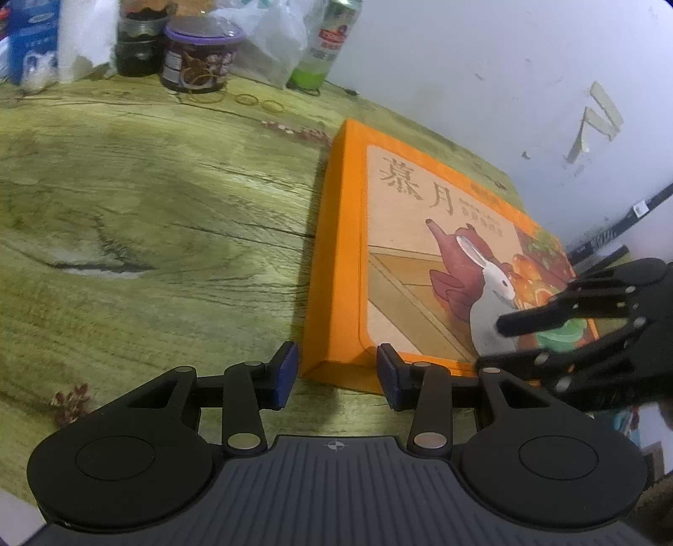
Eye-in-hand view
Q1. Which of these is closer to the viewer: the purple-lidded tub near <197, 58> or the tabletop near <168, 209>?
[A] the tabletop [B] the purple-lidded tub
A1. [A] the tabletop

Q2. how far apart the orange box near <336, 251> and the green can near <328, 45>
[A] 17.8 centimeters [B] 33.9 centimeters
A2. [B] 33.9 centimeters

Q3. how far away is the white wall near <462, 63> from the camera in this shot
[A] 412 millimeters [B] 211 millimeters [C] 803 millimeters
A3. [A] 412 millimeters

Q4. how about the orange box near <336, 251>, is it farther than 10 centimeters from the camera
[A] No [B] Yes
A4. [B] Yes

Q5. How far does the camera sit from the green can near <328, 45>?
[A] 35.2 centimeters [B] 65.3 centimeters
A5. [A] 35.2 centimeters

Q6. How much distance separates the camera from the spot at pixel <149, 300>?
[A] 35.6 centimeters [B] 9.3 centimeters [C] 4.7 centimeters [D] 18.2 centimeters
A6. [D] 18.2 centimeters

